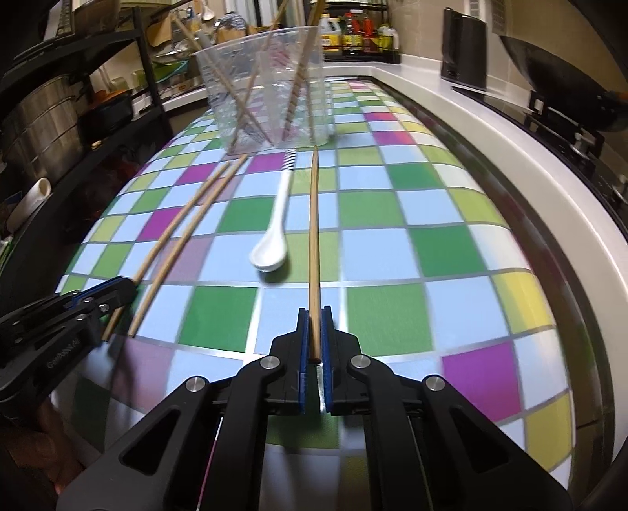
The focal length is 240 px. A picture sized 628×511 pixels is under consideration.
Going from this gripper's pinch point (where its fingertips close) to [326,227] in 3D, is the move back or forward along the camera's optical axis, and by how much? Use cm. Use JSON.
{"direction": "forward", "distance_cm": 4.9}

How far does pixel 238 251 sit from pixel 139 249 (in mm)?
112

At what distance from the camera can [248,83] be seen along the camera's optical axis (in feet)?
0.716

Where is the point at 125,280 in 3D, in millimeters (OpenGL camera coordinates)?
(-143, -17, -142)

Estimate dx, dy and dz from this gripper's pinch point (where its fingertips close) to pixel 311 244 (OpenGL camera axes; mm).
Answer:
(-2, 46, -38)

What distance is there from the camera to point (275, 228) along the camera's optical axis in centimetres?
17.1

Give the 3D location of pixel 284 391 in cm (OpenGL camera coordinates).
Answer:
(-0.9, -4.3, -6.9)

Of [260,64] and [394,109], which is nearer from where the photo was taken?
[260,64]

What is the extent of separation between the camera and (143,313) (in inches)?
5.55

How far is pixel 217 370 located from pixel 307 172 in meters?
0.196

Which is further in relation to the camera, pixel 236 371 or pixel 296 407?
pixel 236 371

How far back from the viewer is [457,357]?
10.4 cm

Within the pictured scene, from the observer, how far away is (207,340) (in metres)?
0.127

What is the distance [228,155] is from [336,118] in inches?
7.24

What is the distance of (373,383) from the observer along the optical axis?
67 mm

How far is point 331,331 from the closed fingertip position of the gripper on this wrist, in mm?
31

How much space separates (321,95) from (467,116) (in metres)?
0.192

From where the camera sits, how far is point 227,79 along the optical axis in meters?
0.212

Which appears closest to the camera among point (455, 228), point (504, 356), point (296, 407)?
point (296, 407)

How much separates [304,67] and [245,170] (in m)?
0.139

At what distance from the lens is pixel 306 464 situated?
0.081m

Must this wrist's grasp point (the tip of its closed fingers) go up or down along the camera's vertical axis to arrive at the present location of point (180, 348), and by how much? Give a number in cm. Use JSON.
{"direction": "down", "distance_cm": 1.9}

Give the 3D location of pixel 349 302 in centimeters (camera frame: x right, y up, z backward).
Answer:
(2.1, -2.6, -13.6)

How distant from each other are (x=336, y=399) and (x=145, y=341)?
136mm

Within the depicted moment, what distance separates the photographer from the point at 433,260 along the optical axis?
0.482 feet

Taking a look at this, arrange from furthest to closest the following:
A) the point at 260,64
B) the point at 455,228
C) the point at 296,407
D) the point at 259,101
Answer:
the point at 259,101 → the point at 260,64 → the point at 455,228 → the point at 296,407
